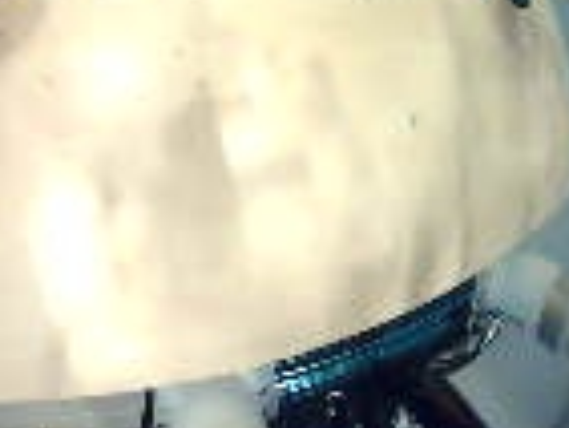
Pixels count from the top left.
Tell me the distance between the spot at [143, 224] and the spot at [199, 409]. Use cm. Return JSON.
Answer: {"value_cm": 18.9}
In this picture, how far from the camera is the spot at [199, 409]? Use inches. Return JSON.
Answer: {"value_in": 10.1}
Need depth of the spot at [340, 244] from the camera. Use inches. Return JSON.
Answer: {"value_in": 11.2}
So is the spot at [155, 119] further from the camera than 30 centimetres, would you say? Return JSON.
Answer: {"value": false}
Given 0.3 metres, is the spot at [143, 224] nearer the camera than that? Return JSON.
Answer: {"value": true}
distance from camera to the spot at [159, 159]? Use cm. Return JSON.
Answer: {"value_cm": 20.9}
